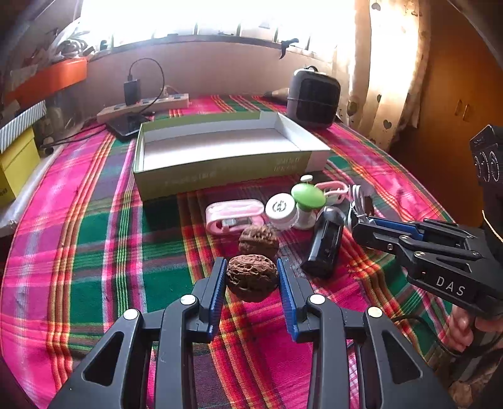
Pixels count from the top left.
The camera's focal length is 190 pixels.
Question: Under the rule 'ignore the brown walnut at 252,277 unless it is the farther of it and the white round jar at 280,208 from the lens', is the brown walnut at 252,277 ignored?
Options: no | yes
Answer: yes

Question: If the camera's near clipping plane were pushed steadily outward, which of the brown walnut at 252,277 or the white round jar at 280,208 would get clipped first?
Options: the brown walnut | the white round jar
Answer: the brown walnut

